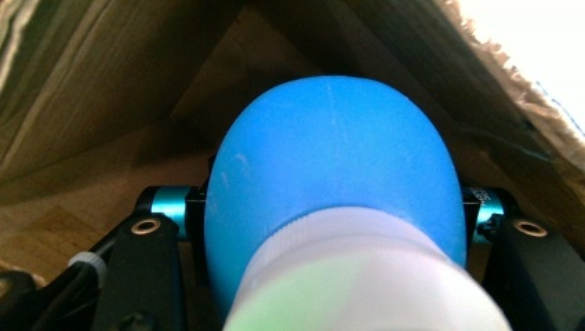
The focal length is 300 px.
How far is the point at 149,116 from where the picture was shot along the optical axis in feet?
0.519

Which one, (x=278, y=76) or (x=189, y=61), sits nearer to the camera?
(x=189, y=61)

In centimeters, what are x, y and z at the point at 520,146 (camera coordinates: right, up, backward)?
(5.3, 0.4, -6.9)

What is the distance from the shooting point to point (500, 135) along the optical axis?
73 millimetres

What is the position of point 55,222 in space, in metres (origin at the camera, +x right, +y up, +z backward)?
(-0.061, -0.015, -0.077)

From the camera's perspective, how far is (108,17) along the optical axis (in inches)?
2.64

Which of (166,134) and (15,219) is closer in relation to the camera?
(15,219)

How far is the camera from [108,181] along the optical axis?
0.334 ft

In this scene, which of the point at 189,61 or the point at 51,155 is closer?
the point at 51,155

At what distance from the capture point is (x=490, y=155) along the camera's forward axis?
89 millimetres

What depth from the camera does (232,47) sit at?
200 millimetres

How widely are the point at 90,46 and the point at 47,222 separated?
4.5 cm

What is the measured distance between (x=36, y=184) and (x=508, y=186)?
132 millimetres

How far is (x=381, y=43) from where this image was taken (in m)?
0.087

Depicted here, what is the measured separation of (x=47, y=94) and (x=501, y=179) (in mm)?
117

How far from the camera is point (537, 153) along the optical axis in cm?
6.5
